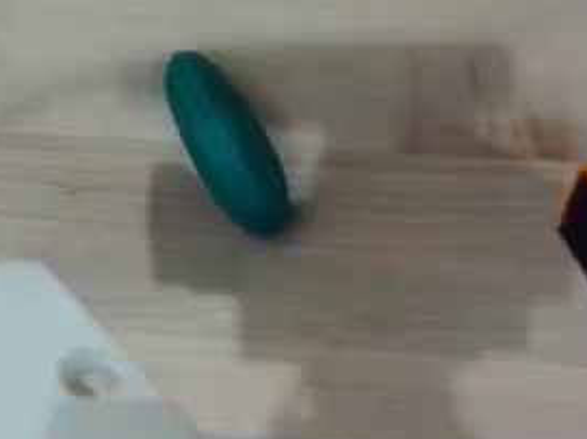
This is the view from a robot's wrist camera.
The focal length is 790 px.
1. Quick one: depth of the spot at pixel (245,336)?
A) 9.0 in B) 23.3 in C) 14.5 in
C)
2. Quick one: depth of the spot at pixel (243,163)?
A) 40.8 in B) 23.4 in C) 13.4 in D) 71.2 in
C)
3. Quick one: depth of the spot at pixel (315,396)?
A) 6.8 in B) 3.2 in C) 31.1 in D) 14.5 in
D)
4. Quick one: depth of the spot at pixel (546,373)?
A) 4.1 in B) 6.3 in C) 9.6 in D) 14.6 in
D)
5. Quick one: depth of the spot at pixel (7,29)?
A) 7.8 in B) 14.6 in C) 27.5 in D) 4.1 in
B)
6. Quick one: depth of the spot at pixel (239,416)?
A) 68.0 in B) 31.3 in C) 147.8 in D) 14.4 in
D)
